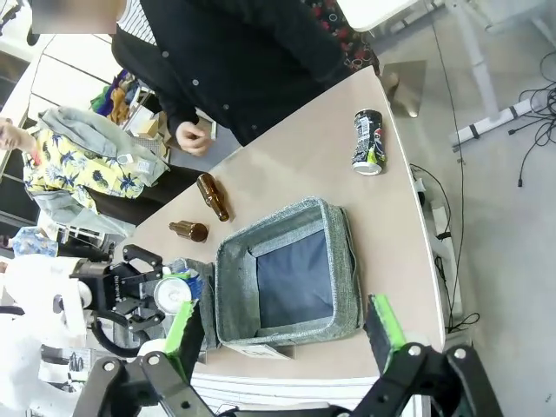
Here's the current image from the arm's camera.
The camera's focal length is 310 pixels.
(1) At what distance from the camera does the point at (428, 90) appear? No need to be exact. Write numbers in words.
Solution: one hundred forty-three centimetres
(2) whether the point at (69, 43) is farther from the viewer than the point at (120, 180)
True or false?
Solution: true
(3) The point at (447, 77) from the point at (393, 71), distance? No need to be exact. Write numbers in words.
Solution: thirty-seven centimetres
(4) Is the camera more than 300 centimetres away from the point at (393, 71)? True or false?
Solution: false
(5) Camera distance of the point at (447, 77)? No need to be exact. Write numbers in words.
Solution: one hundred thirty-six centimetres
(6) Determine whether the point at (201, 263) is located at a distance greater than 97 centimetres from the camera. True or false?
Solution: false
